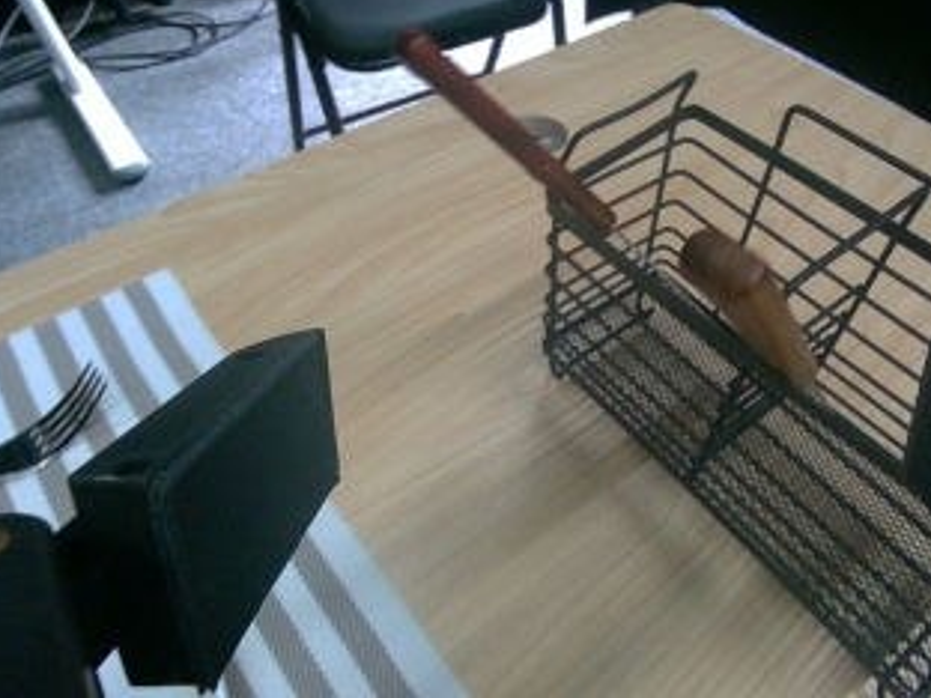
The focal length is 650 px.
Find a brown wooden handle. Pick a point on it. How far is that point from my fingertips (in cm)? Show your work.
Where the fingertips would meet: pixel (616, 383), depth ≈ 11.4 cm
Brown wooden handle: pixel (419, 49), depth ≈ 17.8 cm
Ahead = object depth - fingertip depth = 17.8 - 11.4 = 6.4 cm
Right of the fingertips ≈ -4.9 cm
Down from the fingertips ≈ -8.8 cm
Total distance = √(ahead² + right² + down²) = √(6.4² + (-4.9)² + (-8.8)²) = 11.9 cm
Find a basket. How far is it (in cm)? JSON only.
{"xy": [887, 556], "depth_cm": 27.7}
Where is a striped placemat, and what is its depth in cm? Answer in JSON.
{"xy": [335, 642], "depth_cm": 25.0}
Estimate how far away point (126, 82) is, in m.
1.567
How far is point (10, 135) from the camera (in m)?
1.418
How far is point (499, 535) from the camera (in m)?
0.280
